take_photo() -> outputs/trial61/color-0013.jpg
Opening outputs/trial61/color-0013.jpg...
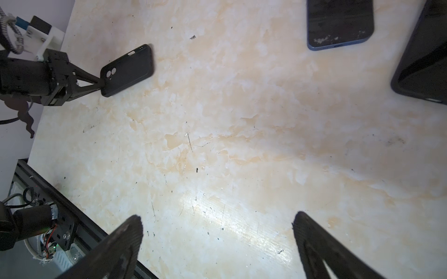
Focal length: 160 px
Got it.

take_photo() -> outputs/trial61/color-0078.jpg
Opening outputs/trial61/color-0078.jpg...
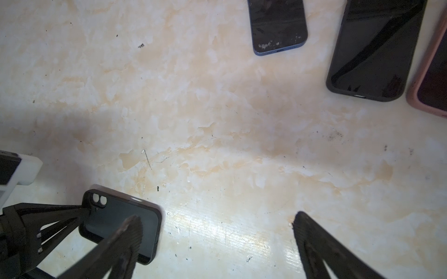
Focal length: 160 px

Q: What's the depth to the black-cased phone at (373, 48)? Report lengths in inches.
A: 7.2 in
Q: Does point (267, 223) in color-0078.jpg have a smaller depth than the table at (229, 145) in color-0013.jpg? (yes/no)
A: yes
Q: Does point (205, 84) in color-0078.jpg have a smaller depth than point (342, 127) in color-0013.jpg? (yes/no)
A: no
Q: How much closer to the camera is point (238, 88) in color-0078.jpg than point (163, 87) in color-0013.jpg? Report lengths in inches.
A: 3.6 in
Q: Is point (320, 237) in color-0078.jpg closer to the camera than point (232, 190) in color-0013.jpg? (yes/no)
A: yes
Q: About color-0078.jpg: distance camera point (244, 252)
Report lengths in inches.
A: 8.0 in
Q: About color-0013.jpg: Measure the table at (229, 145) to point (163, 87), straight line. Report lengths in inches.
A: 7.1 in
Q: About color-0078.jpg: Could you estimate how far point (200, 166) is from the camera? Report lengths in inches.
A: 9.1 in
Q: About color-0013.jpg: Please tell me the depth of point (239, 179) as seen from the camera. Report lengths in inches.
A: 9.3 in
